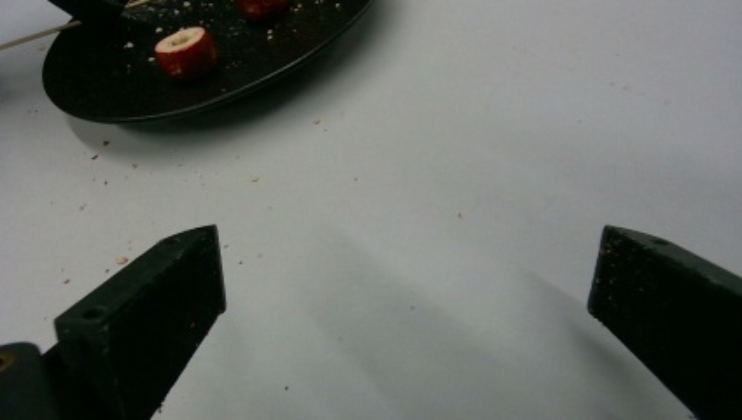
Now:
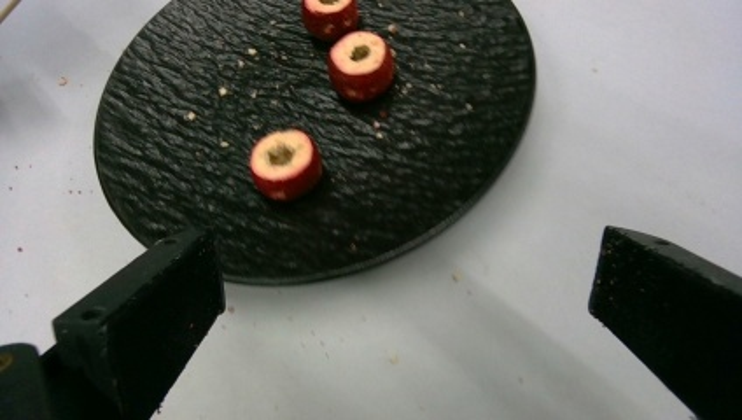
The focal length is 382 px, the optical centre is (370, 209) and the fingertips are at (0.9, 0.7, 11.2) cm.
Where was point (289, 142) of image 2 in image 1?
[189, 33]
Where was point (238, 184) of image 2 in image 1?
[147, 70]
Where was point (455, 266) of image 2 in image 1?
[320, 112]
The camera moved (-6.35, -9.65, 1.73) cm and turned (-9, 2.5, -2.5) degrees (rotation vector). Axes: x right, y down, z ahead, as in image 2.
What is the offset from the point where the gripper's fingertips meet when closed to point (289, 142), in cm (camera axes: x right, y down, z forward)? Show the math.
In image 1: (189, 33)
Lens distortion: small
Corrected for the turn = (189, 33) rotated by (9, -2.5, 2.5) degrees = (160, -61)
Parallax in y = -61 − 142 = -203 px
Pixels from centre = -61 − 209 = -270 px
Depth = (focal length × move down − pixels from centre × move ahead) / parallax = (382 × (-9.65) − (-270) × 1.73) / (-203) = (-3686.3 − (-467.1)) / (-203) = -3219.2 / (-203) = 15.9 cm
Right of the camera = (x − centre x) × depth / focal length = (289 − 370) × 15.9 / 382 = -3.4 cm
Down from the camera = (y − centre y) × depth / focal length = (142 − 209) × 15.9 / 382 = -2.8 cm
From the fingertips = (right, down, depth) − fingertips = (-3.4, -2.8, 15.9) − (0.9, 0.7, 11.2) = (-4.3, -3.5, 4.7) cm
Between the fingers? no
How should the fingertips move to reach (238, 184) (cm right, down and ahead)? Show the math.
In image 1: (147, 70)
Lens distortion: small
Corrected for the turn = (147, 70) rotated by (9, -2.5, 2.5) degrees = (114, -19)
Parallax in y = -19 − 184 = -203 px
Pixels from centre = -19 − 209 = -228 px
Depth = (focal length × move down − pixels from centre × move ahead) / parallax = (382 × (-9.65) − (-228) × 1.73) / (-203) = (-3686.3 − (-394.44)) / (-203) = -3291.86 / (-203) = 16.2 cm
Right of the camera = (x − centre x) × depth / focal length = (238 − 370) × 16.2 / 382 = -5.6 cm
Down from the camera = (y − centre y) × depth / focal length = (184 − 209) × 16.2 / 382 = -1.1 cm
From the fingertips = (right, down, depth) − fingertips = (-5.6, -1.1, 16.2) − (0.9, 0.7, 11.2) = (-6.5, -1.8, 5.0) cm
Between the fingers? no
